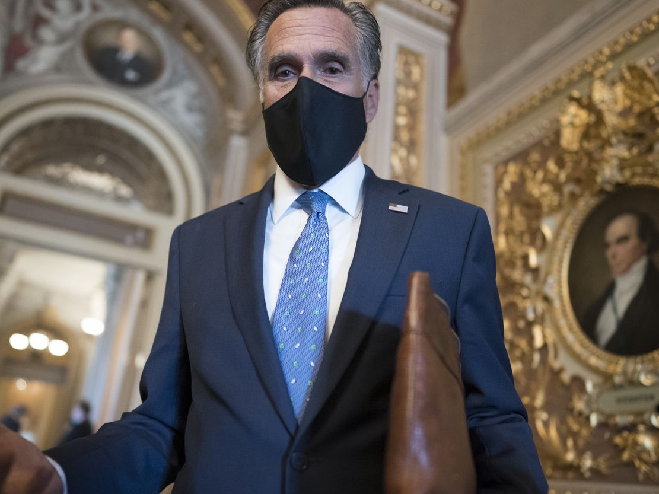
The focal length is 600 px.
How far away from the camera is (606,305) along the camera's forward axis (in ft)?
9.77

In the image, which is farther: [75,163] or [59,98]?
[75,163]

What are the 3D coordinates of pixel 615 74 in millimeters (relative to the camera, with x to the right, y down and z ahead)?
(1513, -914, 3221)

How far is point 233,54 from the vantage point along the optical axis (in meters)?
7.51

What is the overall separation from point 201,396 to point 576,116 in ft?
9.55

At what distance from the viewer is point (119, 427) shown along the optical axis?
1122 millimetres

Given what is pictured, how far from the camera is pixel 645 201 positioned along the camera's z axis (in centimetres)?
288

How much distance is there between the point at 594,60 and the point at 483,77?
3.47 feet

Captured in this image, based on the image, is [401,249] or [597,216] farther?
[597,216]

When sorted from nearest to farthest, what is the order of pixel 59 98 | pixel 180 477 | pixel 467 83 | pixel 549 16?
pixel 180 477 < pixel 549 16 < pixel 467 83 < pixel 59 98

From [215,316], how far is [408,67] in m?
3.83

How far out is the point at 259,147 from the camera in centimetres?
671

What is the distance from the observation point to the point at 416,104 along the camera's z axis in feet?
15.0

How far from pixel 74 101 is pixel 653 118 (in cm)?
735

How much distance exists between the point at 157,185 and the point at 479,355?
8.34m

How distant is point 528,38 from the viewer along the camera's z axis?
3971 mm

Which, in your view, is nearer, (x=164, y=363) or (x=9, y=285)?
(x=164, y=363)

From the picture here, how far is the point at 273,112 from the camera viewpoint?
1.37m

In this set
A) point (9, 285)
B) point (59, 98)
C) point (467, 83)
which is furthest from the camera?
point (9, 285)

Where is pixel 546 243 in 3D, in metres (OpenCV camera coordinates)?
(1.23, -0.02, 3.44)

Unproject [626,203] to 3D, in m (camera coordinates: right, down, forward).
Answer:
(1.46, -0.22, 2.98)

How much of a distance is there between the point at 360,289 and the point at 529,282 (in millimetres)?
2638

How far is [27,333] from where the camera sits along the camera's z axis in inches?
678
